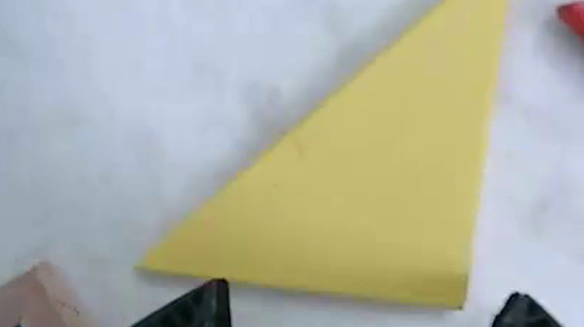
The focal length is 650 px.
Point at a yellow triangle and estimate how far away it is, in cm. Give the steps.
Location: (369, 203)
Edge pixels: (321, 102), (469, 275)
Apparent size = √((469 - 321)² + (275 - 102)²) = 228 px
Real size ≈ 4.7 cm
Distance from the camera = focal length × real size / apparent size = 650 × 4.7 / 228 = 13.4 cm
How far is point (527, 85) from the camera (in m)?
0.129
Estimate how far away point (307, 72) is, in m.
0.138
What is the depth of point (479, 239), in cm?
13.8
